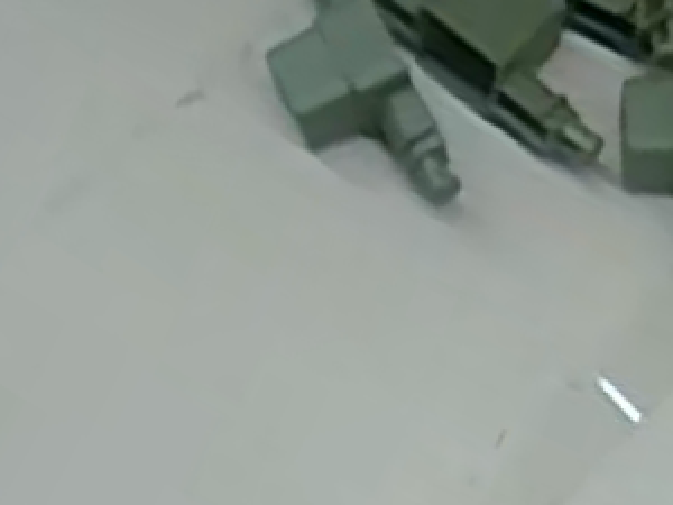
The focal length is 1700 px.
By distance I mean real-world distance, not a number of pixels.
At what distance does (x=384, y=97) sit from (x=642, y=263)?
0.062 m

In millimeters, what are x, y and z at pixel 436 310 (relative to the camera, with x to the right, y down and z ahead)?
(20, 12, 343)

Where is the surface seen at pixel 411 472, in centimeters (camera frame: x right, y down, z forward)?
(1.5, 4.3, 32.9)

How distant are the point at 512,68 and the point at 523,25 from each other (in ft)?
0.034

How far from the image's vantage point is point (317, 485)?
332mm

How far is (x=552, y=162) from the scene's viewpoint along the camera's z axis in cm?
35.1

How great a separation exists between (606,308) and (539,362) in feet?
0.058

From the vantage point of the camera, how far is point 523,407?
0.331m

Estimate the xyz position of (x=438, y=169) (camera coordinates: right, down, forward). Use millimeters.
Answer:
(21, -17, 342)

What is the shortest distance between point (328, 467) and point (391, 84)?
0.257ft

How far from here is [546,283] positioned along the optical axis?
341 millimetres

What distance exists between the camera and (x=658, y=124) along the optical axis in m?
0.338

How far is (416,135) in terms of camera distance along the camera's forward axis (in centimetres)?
34.2

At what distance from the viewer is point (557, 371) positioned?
0.332 metres

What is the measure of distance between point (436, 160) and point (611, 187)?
38 mm

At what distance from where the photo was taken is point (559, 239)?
1.130 ft

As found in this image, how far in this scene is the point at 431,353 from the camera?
339mm
